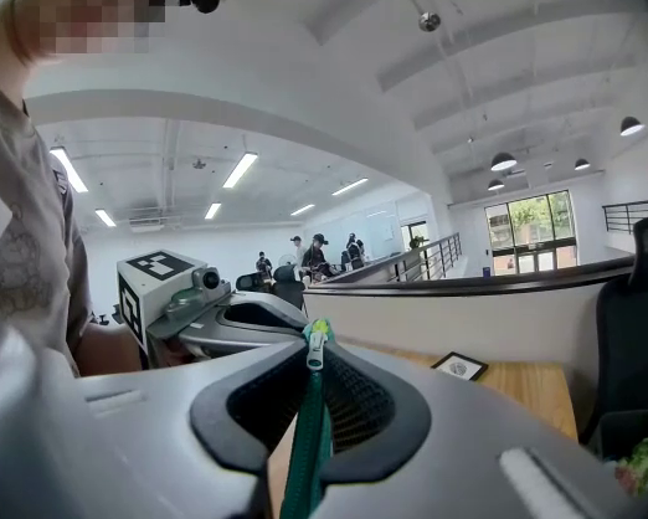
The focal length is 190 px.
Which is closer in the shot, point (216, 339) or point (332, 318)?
point (216, 339)

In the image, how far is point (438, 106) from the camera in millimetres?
2817

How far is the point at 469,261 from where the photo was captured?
582.3 centimetres

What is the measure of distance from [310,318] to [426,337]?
0.715m

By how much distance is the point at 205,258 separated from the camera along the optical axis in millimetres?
5495

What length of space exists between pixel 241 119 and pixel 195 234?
584.1cm

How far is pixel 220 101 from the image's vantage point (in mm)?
796

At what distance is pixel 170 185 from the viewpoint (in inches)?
141.78

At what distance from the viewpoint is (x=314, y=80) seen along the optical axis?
1378 mm

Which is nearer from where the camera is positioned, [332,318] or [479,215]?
[332,318]

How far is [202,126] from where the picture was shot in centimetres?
232.1

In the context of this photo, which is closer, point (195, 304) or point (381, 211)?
point (195, 304)

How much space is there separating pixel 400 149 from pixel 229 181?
305.3 centimetres

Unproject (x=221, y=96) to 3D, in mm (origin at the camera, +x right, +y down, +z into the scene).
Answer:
(-596, -956, 792)

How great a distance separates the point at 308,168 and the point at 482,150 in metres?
5.181

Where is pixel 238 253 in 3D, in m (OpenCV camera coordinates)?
(-2.910, -0.182, 6.066)

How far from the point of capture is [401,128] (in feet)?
9.696
